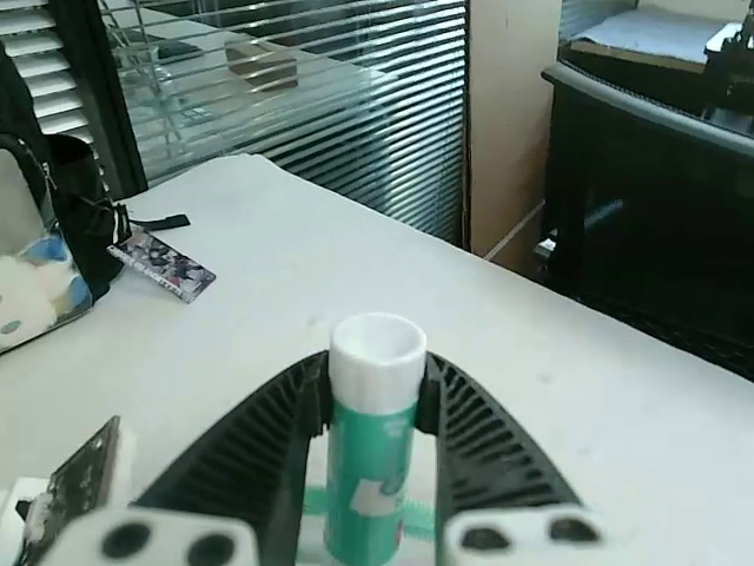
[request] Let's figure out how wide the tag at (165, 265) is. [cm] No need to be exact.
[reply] 4 cm
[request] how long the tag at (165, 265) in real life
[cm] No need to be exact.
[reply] 10 cm
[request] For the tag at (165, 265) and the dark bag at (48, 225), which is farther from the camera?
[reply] The tag
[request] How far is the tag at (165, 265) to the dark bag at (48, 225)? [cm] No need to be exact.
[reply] 12 cm
